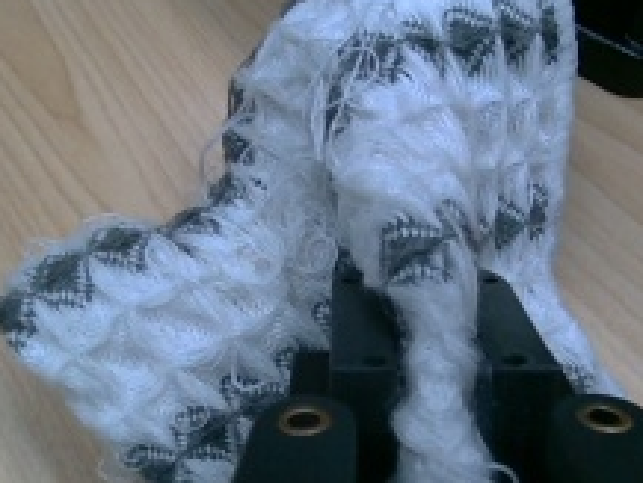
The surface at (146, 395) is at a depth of 0.089 m.
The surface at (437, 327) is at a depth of 0.078 m.
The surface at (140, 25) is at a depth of 0.171 m.
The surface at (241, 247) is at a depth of 0.096 m.
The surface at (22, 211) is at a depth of 0.139 m.
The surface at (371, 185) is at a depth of 0.084 m.
